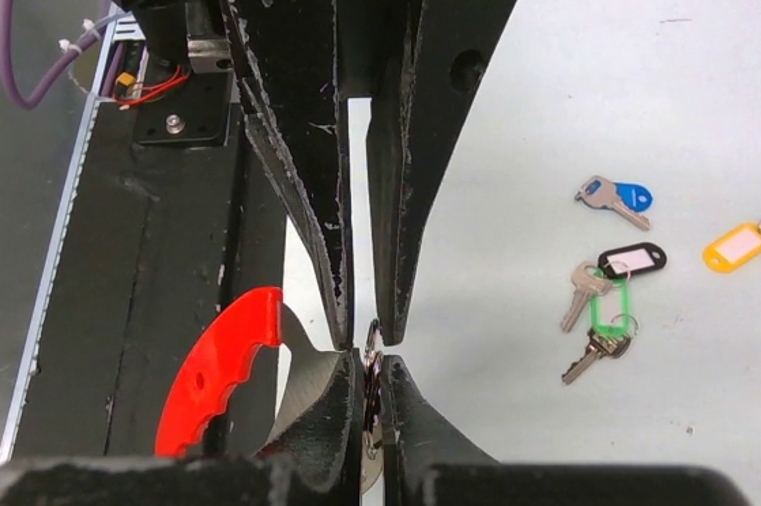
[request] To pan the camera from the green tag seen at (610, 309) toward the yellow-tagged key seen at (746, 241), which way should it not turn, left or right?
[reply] left
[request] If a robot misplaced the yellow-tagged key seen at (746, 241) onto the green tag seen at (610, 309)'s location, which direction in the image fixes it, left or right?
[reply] right
